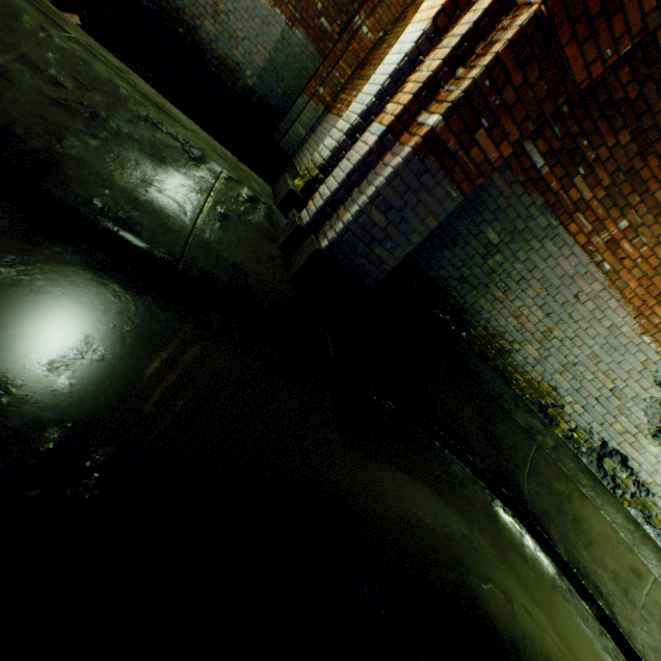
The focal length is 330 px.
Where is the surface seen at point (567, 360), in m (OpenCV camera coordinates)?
(3.05, 0.38, 4.28)

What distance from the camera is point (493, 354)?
4449mm

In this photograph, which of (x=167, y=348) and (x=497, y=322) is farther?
(x=497, y=322)

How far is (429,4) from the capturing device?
275 cm

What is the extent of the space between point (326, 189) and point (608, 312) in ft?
12.1

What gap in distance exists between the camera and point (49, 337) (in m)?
1.25

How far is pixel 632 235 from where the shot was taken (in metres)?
3.69

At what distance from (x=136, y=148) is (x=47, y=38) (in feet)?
2.48

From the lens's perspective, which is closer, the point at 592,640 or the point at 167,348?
the point at 167,348

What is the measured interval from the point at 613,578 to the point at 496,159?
440 centimetres

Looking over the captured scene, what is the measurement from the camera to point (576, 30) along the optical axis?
2.20 metres

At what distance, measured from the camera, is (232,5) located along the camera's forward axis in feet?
19.2

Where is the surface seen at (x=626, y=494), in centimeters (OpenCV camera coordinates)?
(364, 201, 411)

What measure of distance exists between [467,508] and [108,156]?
3.66m

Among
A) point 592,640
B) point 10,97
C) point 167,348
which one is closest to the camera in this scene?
point 167,348

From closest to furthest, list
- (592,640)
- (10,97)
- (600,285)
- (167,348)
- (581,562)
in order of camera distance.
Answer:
1. (167,348)
2. (10,97)
3. (592,640)
4. (581,562)
5. (600,285)

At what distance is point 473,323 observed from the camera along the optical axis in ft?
14.1

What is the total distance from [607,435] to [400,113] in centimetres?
454

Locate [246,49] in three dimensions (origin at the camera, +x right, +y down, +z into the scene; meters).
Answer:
(-1.58, -5.29, 6.24)

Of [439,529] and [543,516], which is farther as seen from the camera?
[543,516]

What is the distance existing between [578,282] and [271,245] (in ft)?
11.9

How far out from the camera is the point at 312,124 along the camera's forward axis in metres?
6.59

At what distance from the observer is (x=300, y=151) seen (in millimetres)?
6343
